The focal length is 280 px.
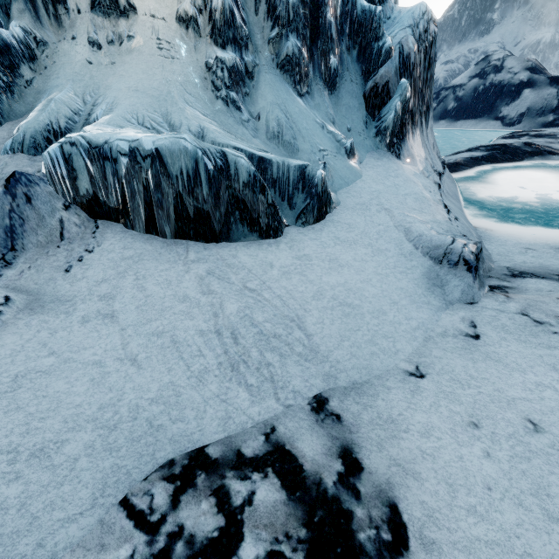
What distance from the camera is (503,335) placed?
13.1 feet

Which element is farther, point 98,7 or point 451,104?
point 451,104

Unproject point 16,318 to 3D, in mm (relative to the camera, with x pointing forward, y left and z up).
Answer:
(3123, 2942, -434)

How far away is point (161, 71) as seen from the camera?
5.77m

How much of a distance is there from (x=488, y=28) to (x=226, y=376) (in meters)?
87.9

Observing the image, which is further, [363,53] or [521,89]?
[521,89]

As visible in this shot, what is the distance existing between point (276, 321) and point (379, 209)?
4115mm

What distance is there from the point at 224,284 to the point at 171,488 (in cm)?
238

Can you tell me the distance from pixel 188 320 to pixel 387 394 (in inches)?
100

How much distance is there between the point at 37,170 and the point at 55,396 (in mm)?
3608

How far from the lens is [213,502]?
2195 mm

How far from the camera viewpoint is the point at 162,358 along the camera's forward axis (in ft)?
10.3

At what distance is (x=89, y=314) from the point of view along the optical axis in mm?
3338

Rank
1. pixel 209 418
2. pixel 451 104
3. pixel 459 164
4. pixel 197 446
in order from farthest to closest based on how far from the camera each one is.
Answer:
pixel 451 104 → pixel 459 164 → pixel 209 418 → pixel 197 446

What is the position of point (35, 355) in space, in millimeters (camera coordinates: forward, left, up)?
(2871, 2508, -776)

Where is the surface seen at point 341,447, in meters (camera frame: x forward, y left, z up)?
(2.71, -0.60, -1.63)

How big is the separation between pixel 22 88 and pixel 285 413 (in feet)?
23.3

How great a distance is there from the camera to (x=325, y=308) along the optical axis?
407 cm

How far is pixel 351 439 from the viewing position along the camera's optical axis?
278cm

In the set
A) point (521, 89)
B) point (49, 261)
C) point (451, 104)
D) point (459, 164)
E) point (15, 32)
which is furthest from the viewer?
point (451, 104)

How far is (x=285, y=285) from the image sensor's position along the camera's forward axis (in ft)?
13.9

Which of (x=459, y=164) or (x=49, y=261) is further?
(x=459, y=164)

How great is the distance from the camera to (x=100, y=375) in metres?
2.88
